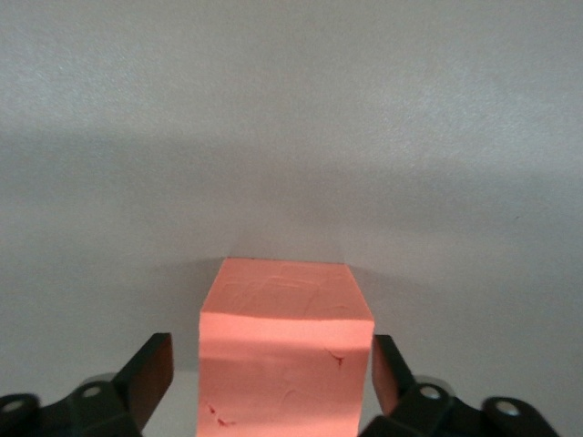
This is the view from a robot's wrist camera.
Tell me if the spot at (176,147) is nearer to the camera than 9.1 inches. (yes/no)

Yes

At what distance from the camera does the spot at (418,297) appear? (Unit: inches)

7.1

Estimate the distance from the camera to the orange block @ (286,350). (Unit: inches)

4.8

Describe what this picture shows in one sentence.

A salmon-orange block with a few small nicks sits between two black gripper fingers in front of a plain grey surface.

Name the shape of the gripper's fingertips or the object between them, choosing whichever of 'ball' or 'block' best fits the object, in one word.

Block

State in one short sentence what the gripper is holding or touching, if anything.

The gripper has an orange block between its fingers, and its right finger appears to be touching it.

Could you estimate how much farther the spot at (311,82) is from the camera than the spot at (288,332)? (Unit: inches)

1.4

